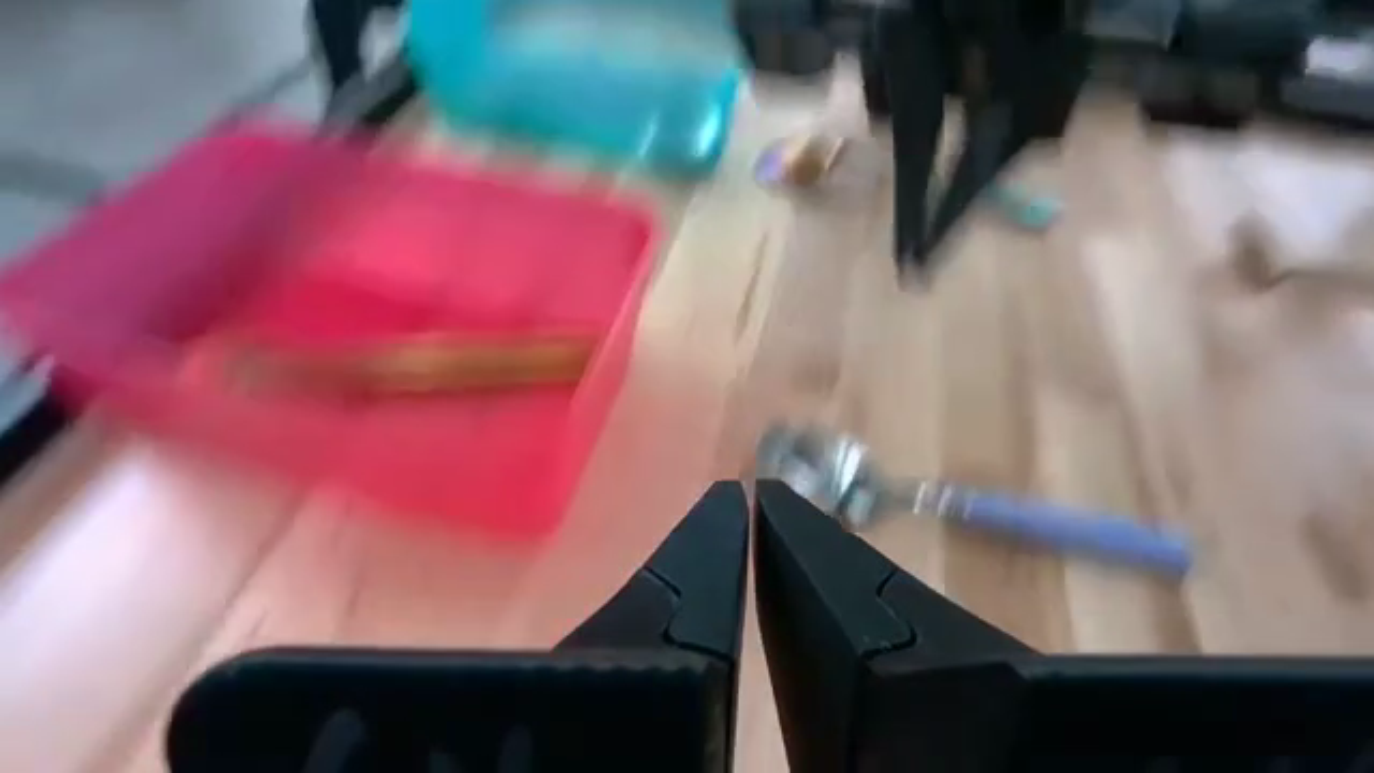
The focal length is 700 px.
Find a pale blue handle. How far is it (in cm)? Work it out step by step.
Location: (1070, 529)
Opposite edges: (949, 503), (1191, 554)
Apparent span = √((1191 − 949)² + (554 − 503)²) = 247 px
True span ≈ 9.0 cm
Depth = focal length × true span / apparent span = 700 × 9.0 / 247 = 25.5 cm
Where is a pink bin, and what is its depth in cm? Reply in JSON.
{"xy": [293, 237], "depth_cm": 30.7}
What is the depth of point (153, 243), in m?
0.253
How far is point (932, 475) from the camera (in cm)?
27.3
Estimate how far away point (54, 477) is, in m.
0.237
